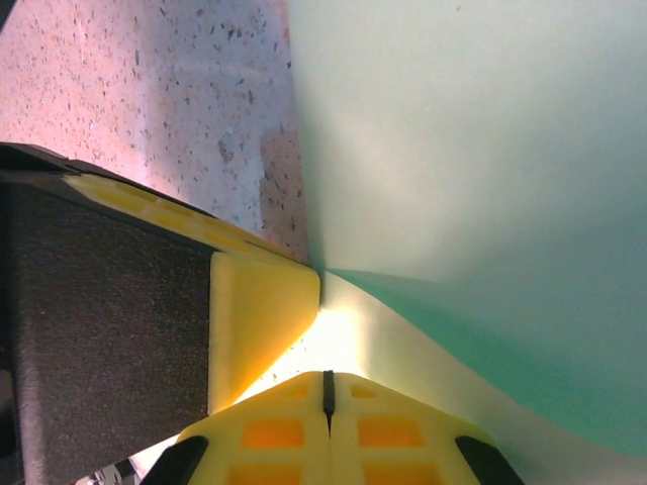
Is it the case that the spot at 451,18 is closer to the camera than the spot at 241,137?
Answer:
Yes.
Need depth of the spot at 183,34 from the camera. A rough figure will do. Spell it out.
Answer:
Thirteen centimetres.
Camera distance of the spot at 126,345? A rough figure will do. Spell it out.
Answer:
Seven centimetres.
How long would a straight line from the spot at 126,345 to the spot at 257,412 be? A rough figure will do. Spell it out.
Answer:
Three centimetres.
what is distance of the spot at 257,412 to the camera
A rough figure will do. Spell it out.
Answer:
Seven centimetres.
